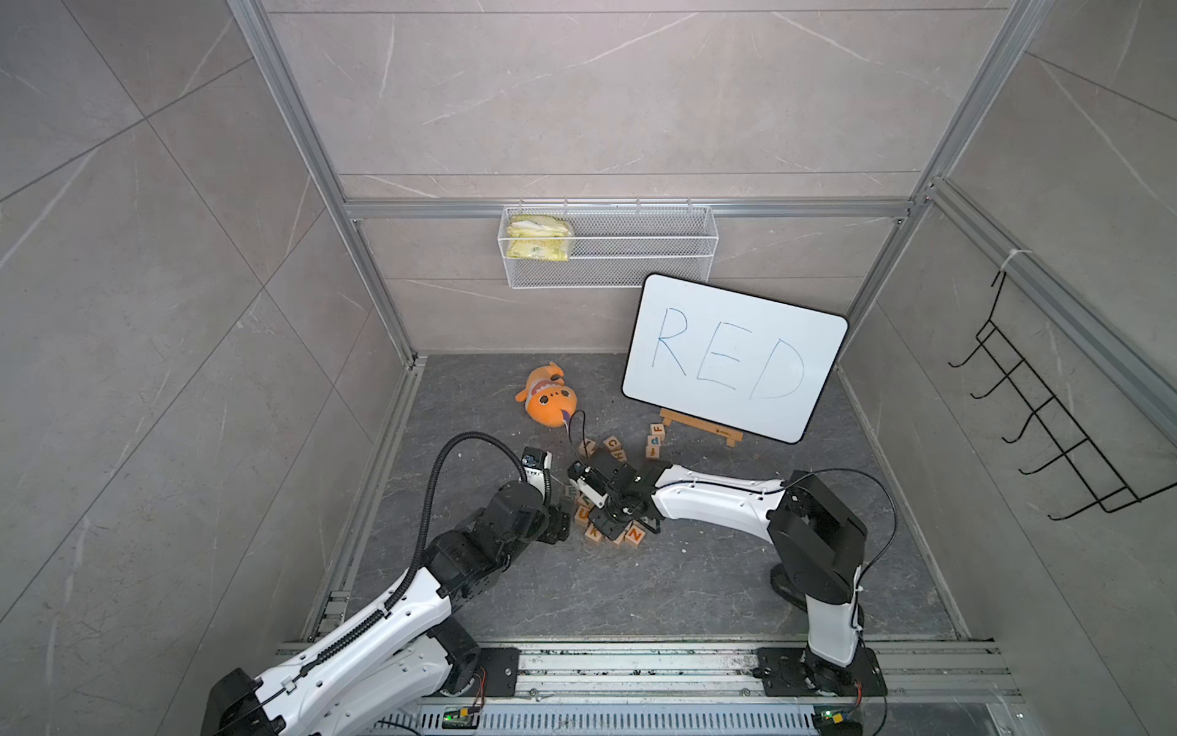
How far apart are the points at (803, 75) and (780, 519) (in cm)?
75.6
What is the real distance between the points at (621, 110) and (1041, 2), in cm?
65.0
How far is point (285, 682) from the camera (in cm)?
42.5
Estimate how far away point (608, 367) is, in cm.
121.2
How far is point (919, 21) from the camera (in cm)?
71.5
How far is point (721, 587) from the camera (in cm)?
84.6
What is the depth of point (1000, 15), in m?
0.71
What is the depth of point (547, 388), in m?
1.05
